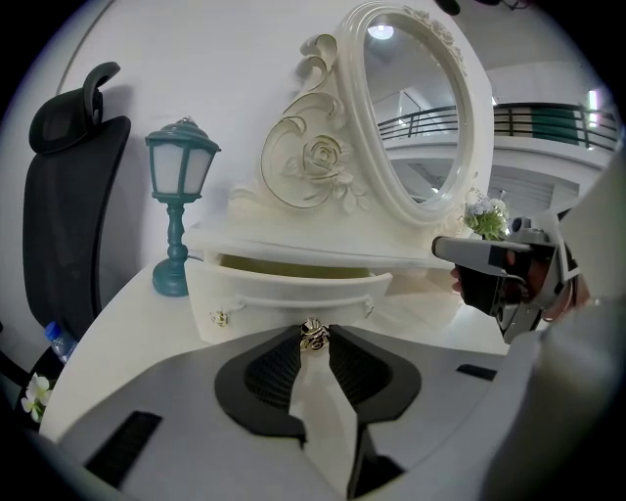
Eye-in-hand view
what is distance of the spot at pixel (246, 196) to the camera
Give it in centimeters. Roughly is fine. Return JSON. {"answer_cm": 19}
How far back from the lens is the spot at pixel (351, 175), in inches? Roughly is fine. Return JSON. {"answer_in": 9}
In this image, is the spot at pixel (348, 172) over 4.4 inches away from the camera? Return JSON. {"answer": true}
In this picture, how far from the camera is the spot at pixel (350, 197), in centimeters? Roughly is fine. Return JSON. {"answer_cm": 24}
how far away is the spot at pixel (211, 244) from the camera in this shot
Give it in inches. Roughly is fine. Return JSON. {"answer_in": 3}
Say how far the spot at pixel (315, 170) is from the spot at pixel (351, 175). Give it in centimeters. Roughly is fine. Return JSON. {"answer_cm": 7}
